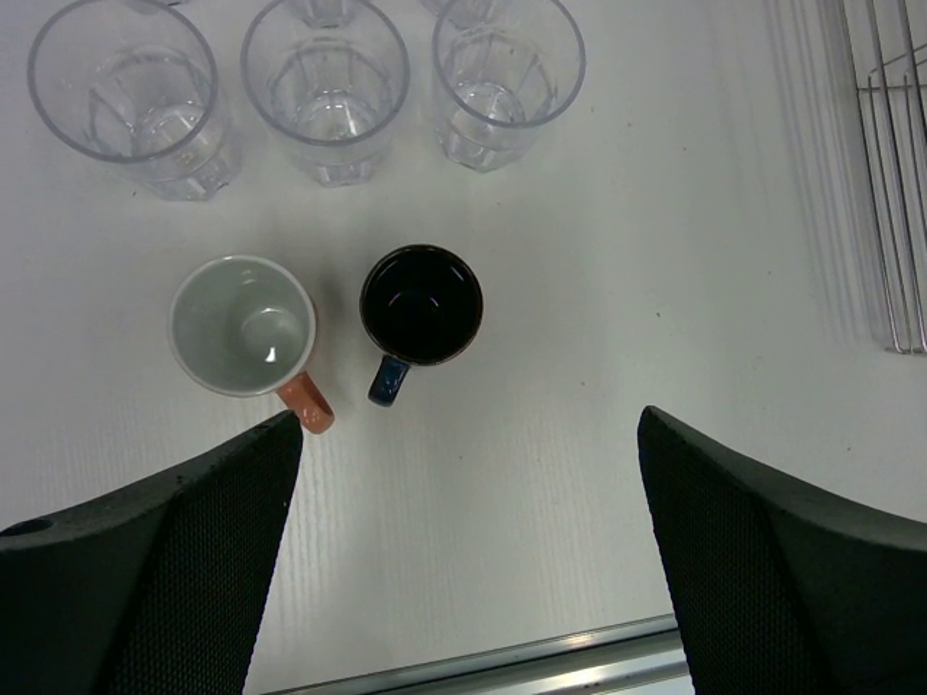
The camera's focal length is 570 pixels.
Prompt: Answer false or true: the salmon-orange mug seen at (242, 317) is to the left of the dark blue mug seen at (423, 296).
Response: true

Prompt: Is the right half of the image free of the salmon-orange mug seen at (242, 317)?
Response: yes

